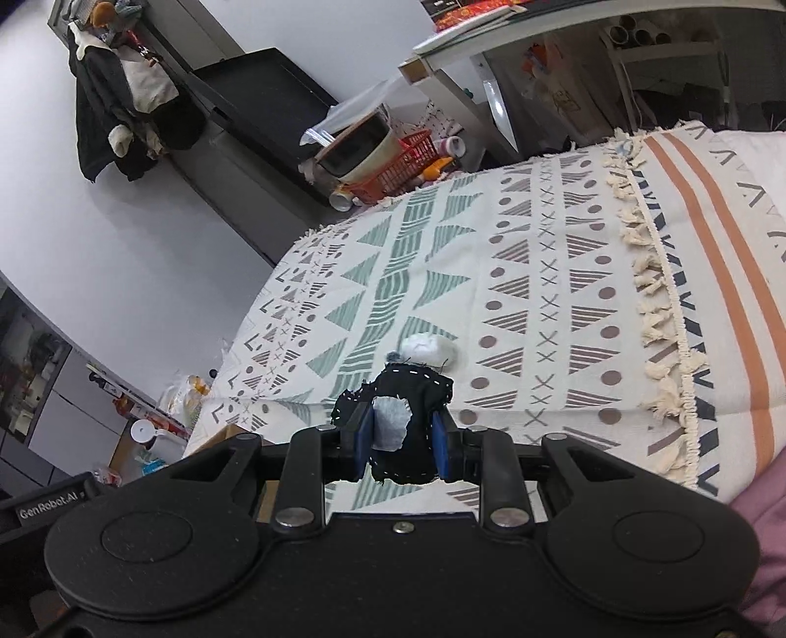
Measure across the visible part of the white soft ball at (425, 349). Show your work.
Physical size ≈ 5.8 cm
Edges: (400, 342), (457, 358)
Size in the image = √((457 − 400)² + (358 − 342)²) = 59 px
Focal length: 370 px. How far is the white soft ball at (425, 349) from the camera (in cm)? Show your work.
Distance from the camera = focal length × physical size ÷ size in the image = 370 × 5.8 ÷ 59 = 36.4 cm
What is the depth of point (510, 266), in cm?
39.9
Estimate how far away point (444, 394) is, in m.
0.132
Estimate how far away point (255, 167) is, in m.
0.808
